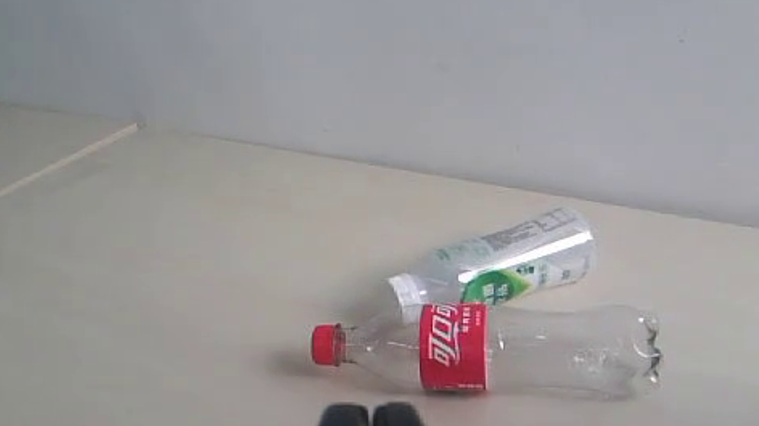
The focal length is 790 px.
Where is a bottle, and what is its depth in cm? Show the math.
Pixel: (467, 346)
Opposite edges: (312, 347), (659, 351)
Size in the image = √((659 - 312)² + (351 - 347)²) = 347 px
Real size ≈ 24.9 cm
Depth = focal length · real size / size in the image = 790 · 24.9 / 347 = 56.7 cm
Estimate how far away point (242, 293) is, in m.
0.735
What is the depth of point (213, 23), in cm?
97.5
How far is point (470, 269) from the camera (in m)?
0.621
